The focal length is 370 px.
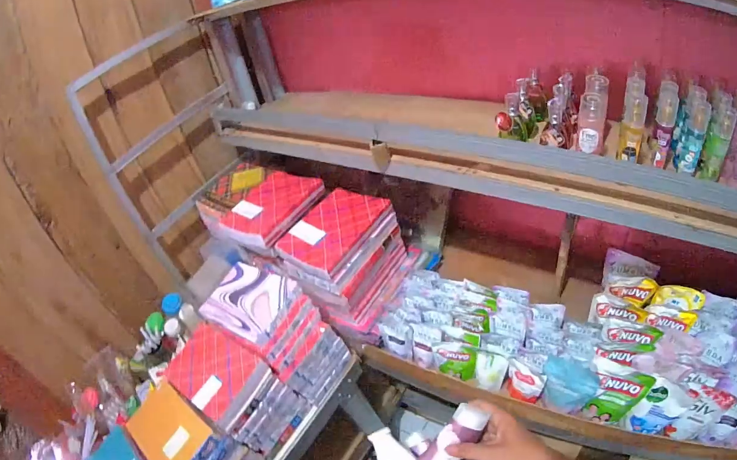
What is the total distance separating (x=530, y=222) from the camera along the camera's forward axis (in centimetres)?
90.1

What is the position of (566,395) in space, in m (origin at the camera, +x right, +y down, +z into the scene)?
(0.375, 0.334, 0.597)

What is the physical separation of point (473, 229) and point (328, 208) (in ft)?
1.337

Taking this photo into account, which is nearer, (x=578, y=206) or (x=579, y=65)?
(x=578, y=206)

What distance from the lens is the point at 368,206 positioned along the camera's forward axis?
2.924 ft

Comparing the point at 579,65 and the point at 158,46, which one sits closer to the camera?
the point at 579,65

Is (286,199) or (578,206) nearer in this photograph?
(578,206)

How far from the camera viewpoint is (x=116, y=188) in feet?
2.846

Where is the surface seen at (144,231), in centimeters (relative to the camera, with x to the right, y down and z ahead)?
(-66.6, 1.6, 94.7)

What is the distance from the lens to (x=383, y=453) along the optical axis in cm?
44.8

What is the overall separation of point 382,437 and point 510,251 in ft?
2.167

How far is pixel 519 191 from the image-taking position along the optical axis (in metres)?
0.573

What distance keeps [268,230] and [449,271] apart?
1.784ft

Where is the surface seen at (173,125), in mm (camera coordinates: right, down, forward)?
(-591, -296, 963)

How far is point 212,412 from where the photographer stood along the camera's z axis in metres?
0.595

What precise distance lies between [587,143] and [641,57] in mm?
258

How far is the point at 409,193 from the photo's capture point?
106.6cm

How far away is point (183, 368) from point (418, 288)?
1.879ft

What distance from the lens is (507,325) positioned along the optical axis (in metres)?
0.730

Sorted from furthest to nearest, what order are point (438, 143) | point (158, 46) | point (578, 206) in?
point (158, 46) → point (438, 143) → point (578, 206)

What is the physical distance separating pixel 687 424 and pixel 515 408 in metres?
0.399

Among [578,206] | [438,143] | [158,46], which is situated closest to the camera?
[578,206]

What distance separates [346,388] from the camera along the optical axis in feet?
2.943
